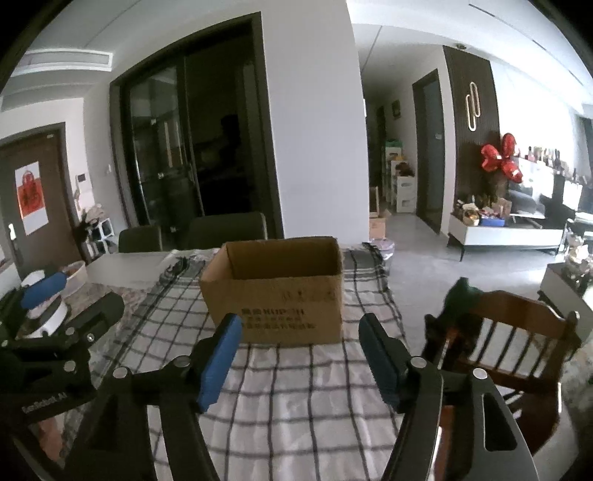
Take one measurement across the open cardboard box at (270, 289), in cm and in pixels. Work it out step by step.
Physical size ≈ 20.5 cm
Edge pixels: (268, 239), (274, 344)
Apparent size = √((274 − 268)² + (344 − 239)²) = 105 px
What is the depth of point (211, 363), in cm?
8.0
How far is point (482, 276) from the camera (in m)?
1.606
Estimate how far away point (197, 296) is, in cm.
56.2
